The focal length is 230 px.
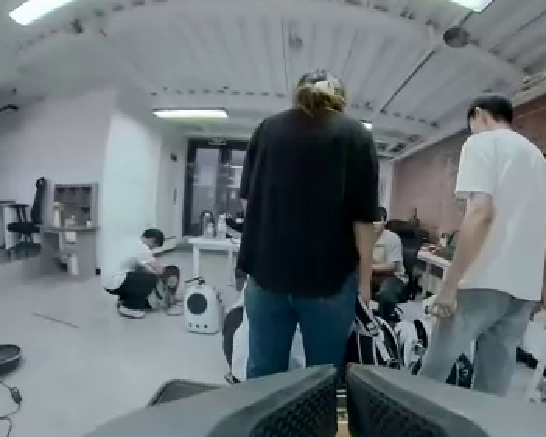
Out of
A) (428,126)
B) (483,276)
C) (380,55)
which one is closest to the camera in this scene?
(483,276)

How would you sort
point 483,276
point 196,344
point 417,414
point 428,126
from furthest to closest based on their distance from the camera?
point 428,126 > point 196,344 > point 483,276 > point 417,414

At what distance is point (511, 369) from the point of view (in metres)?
0.47

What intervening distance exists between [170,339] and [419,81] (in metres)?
3.79

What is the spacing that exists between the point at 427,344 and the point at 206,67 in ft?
12.71

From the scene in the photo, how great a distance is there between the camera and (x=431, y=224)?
3077 millimetres

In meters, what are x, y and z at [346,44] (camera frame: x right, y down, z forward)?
(0.652, -1.870, 2.154)

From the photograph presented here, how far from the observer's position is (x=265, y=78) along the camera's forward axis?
3.17 metres

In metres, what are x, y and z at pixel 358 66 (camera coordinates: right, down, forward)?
(0.908, -1.861, 2.478)

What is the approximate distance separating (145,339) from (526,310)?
2404mm

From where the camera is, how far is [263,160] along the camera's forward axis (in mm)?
730

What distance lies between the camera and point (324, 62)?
2.58 metres

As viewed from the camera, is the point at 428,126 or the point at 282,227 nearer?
the point at 282,227

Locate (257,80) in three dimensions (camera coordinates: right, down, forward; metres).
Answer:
(-0.292, -1.971, 3.254)

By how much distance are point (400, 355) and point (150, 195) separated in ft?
15.18

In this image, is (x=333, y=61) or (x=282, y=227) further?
(x=333, y=61)

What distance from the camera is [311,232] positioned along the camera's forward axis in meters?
0.66

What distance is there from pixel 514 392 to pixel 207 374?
2098mm

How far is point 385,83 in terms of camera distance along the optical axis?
2.67 m

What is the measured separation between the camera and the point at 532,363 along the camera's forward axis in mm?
890

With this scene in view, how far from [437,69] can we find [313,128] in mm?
2573

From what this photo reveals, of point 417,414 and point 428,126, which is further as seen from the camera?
point 428,126

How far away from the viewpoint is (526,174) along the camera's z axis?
47.4 cm
